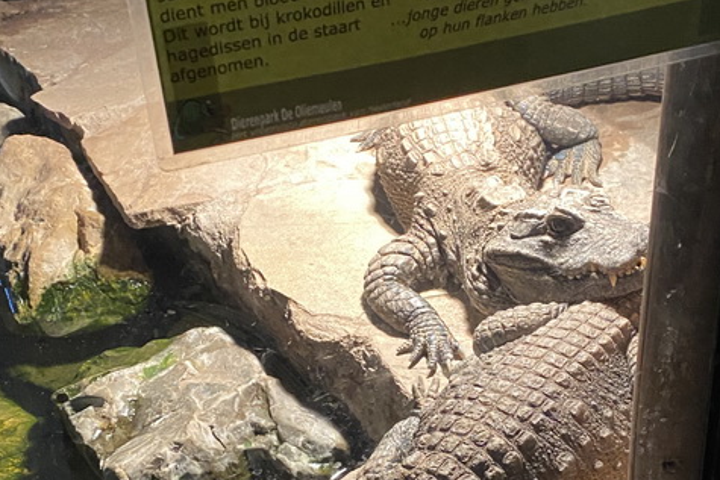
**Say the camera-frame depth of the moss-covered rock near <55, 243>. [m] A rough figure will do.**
approximately 1.5 m

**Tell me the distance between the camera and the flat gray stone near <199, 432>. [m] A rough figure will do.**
approximately 1.4 m

